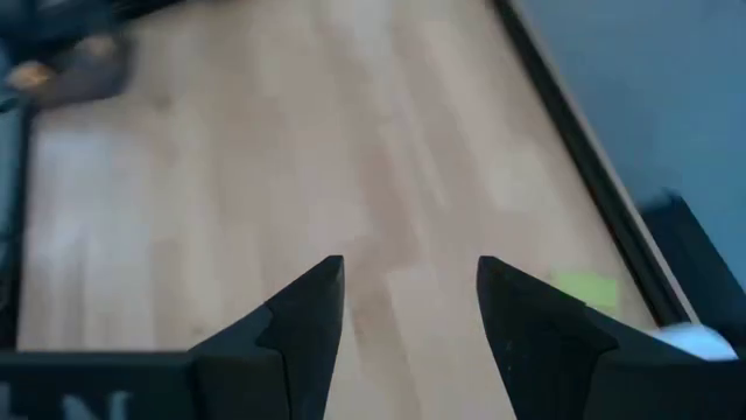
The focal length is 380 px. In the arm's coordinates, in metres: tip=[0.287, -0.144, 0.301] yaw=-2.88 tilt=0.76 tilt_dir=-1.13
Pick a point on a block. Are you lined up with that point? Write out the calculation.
Block: pixel (583, 289)
Going straight down, the gripper lands at: (432, 339)
Gap right in the image ≈ 0.155 m
Gap up in the image ≈ 0.046 m
Image right, in the arm's axes = (cos(yaw), sin(yaw)) = (cos(-2.88), sin(-2.88)) = (-0.966, -0.259)
Image up, in the arm's axes = (-sin(yaw), cos(yaw)) = (0.259, -0.966)
Move = gap right * image right + gap up * image up = 0.155 * (-0.966, -0.259) + 0.046 * (0.259, -0.966) = (-0.138, -0.085) m
Goal = tip + move = (0.287, -0.144) + (-0.138, -0.085) = (0.149, -0.229) m
Length of the move = sqrt((-0.138)^2 + (-0.085)^2) = 0.162 m
Lined up (within 0.02 m)? 0.162 >= 0.02, so no
